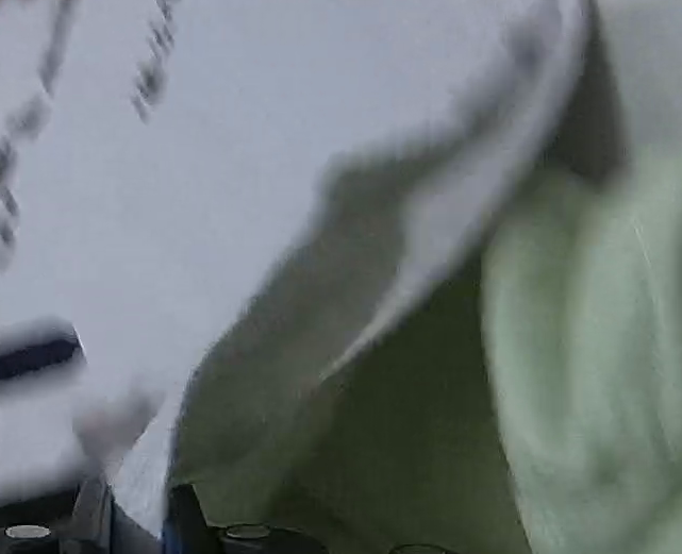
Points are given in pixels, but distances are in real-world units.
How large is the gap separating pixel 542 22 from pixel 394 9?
6.9cm

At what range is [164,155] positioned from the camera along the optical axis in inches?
14.83

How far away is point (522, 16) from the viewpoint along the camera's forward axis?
236 millimetres

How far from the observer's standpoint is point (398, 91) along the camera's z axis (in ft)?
0.881

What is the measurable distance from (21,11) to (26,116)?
0.151 metres

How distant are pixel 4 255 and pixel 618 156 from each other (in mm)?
436

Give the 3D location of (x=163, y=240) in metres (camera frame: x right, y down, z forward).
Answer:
(-0.080, -0.017, 0.357)

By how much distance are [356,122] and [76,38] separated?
31.9 cm

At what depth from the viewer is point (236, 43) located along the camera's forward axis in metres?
0.355

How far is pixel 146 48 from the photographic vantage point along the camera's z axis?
1.402 feet

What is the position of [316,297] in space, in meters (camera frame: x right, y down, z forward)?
(-0.005, 0.004, 0.163)

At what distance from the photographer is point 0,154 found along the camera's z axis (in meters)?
0.576

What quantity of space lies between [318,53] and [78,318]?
193mm

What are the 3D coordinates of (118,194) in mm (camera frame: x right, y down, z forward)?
(-114, -44, 404)

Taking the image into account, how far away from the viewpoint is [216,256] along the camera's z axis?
1.054 feet

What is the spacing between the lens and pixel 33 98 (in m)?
0.553

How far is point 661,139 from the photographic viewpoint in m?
0.195
